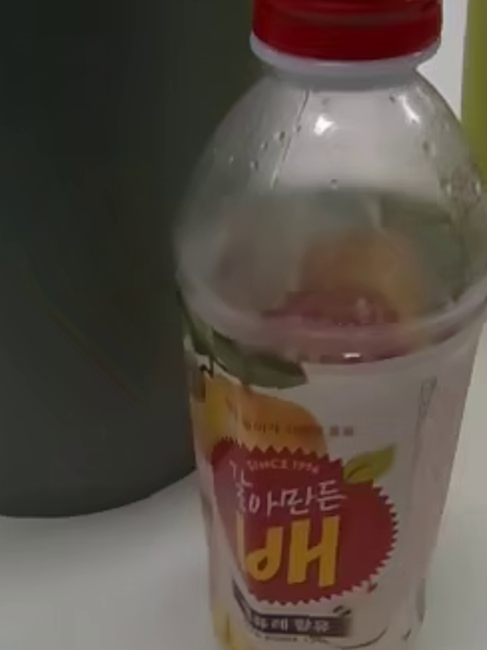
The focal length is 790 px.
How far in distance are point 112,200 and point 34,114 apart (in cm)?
3.1

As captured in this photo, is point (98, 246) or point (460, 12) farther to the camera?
point (460, 12)

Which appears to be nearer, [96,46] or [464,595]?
[96,46]

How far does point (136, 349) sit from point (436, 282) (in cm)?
12.7

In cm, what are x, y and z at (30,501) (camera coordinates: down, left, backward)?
(6.5, 7.8, -28.3)

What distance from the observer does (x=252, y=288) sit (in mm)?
144

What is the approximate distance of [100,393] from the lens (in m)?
0.252

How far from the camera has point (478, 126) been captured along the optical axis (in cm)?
36.7

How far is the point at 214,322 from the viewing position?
152 mm

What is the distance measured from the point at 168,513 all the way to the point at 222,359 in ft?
0.493

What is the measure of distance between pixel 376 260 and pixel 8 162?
0.099 metres

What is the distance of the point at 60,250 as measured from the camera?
0.213 meters

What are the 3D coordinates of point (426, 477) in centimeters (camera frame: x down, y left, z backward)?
(3.4, -4.1, -17.2)

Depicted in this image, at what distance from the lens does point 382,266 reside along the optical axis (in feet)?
0.455

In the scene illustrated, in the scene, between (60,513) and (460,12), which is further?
(460,12)

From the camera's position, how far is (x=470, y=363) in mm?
165

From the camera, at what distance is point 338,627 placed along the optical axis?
201mm

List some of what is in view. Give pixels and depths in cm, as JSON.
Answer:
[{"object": "gray bin", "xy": [28, 120], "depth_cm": 18.7}, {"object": "plastic bottle", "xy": [334, 320], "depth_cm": 14.1}]
